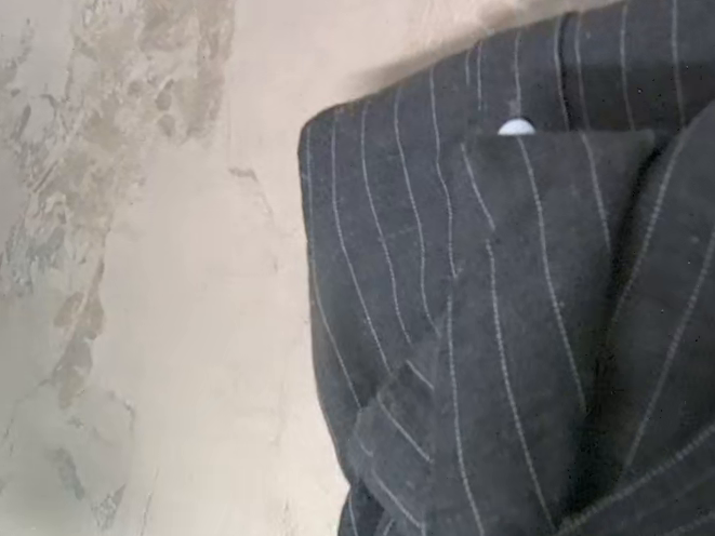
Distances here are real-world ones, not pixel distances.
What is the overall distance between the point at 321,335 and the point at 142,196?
0.164 metres

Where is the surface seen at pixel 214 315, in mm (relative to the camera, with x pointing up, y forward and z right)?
(-17, 309, -55)

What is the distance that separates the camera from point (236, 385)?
0.974 ft

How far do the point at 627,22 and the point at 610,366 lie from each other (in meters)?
0.080

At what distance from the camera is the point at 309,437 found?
267 mm

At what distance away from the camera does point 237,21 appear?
0.313 m

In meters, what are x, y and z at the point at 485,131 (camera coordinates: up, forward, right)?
(0.034, 0.191, 0.035)

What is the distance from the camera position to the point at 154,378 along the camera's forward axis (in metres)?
0.337

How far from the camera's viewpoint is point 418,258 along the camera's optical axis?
20.3 centimetres

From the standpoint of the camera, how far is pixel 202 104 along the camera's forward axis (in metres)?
0.326

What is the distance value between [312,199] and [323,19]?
0.084 metres

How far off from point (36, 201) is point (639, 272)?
37.0cm

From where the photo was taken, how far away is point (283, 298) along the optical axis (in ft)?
0.923

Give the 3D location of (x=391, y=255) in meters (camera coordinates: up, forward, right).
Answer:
(0.004, 0.210, 0.011)

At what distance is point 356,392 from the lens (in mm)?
218

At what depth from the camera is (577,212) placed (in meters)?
0.145
